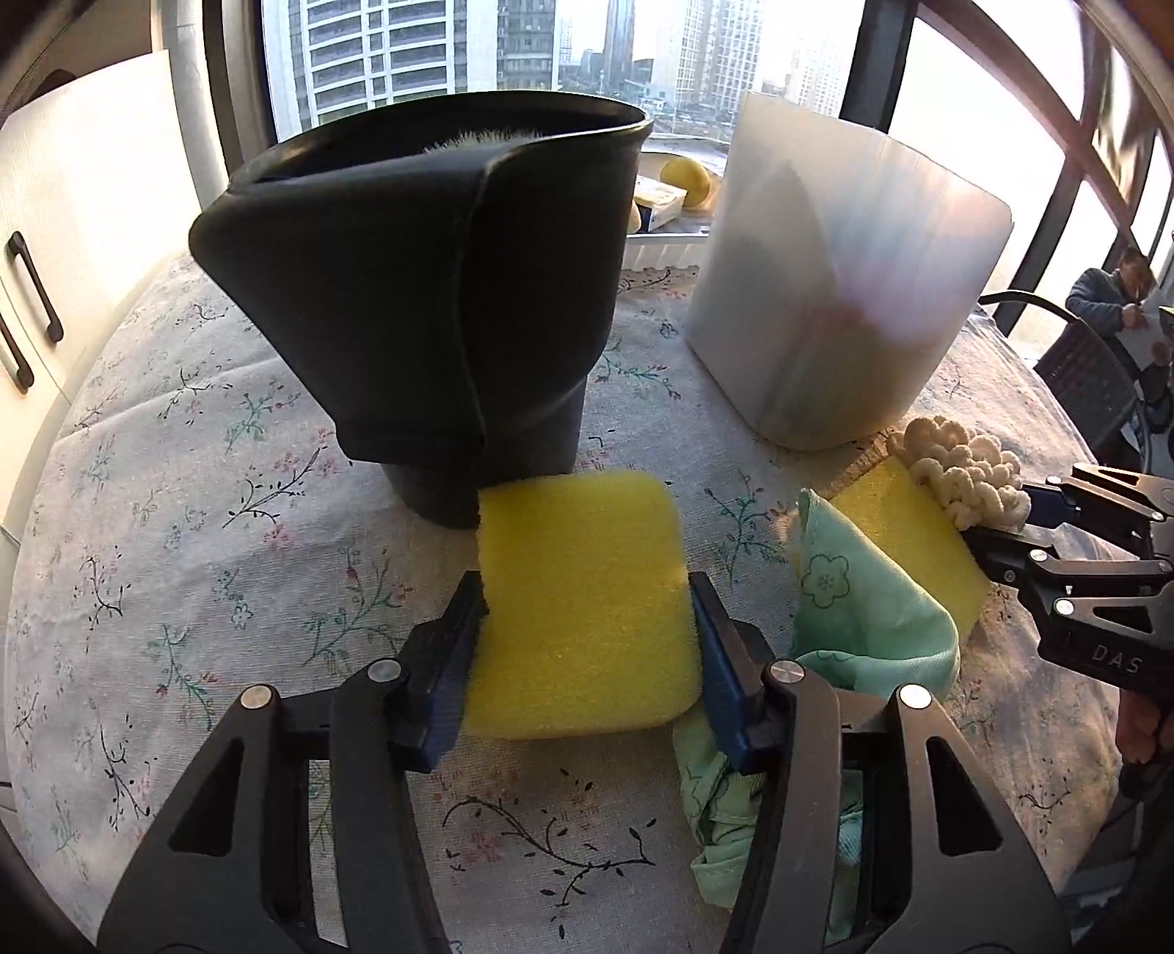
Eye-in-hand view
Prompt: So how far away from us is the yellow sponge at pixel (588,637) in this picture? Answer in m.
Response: 0.097 metres, roughly.

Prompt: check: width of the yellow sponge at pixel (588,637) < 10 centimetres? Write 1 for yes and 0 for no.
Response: 1

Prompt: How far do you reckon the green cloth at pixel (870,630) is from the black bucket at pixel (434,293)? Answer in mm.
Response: About 121 millimetres, straight-line.

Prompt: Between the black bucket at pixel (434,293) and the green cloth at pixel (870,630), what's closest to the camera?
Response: I'd say the black bucket.

